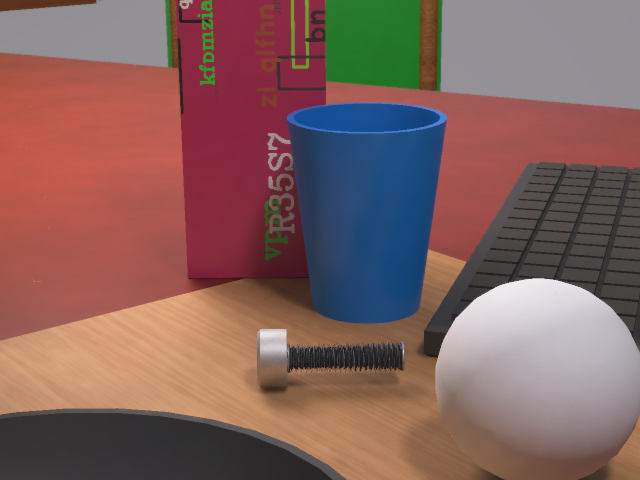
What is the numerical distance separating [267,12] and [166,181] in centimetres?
25.0

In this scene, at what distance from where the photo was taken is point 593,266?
0.561 metres

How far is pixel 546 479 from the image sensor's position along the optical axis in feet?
1.242

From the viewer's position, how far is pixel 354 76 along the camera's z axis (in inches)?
73.96

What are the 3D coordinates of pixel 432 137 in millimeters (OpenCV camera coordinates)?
(48, -44, 519)

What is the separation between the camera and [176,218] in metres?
0.708

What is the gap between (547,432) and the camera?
365mm

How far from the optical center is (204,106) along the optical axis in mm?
576

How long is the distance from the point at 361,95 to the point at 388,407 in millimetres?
657

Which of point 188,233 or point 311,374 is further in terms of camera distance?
point 188,233

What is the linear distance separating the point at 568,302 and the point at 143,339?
0.215 metres

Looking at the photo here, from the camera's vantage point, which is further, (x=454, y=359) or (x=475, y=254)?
(x=475, y=254)

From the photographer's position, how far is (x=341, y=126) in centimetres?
57.0

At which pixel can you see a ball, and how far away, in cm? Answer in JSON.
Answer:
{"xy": [539, 381], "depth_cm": 36.3}

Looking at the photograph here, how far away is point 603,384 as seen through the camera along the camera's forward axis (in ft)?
1.199

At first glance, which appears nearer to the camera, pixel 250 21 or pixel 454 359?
pixel 454 359

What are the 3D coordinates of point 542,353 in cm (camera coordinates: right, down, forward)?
(6.7, 3.4, 36.5)

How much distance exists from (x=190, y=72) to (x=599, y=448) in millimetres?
285
